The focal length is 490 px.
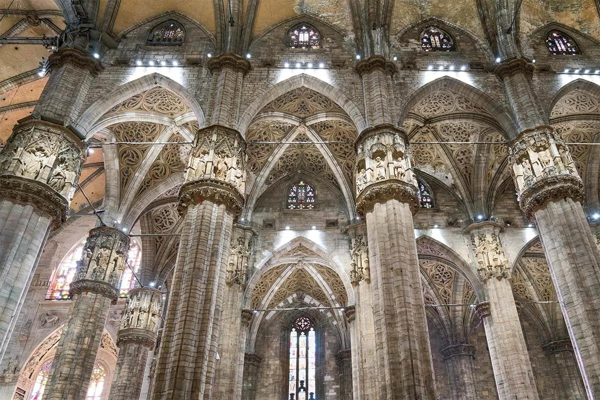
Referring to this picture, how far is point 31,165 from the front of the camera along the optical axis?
41.0 ft

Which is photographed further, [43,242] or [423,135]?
[423,135]

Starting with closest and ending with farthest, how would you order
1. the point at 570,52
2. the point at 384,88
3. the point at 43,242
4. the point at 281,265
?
the point at 43,242 < the point at 384,88 < the point at 570,52 < the point at 281,265

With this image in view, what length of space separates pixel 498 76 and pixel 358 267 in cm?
806

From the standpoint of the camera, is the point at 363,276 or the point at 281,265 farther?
the point at 281,265

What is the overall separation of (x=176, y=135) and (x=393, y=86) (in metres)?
8.51

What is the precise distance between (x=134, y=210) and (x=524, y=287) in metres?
18.5

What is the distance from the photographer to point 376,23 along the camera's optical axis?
16.5 m

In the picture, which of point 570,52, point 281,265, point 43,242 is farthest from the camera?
point 281,265

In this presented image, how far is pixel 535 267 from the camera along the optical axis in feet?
76.5

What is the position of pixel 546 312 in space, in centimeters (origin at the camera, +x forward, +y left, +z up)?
(2420, -1224, -558)

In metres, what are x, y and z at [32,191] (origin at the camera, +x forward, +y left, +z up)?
(12.11, 6.66, 0.22)

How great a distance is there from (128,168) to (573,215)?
1534cm

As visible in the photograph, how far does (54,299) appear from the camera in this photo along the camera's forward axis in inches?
930

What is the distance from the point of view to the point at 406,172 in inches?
509

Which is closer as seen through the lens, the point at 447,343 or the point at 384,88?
the point at 384,88

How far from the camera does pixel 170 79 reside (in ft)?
51.8

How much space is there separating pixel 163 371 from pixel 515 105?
12588mm

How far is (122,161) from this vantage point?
19.0m

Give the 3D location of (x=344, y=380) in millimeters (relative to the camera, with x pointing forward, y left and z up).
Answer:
(23562, -2166, -8723)

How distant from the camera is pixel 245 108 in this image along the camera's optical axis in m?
15.0

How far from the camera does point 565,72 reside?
54.2ft

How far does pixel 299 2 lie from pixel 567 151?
10572 millimetres
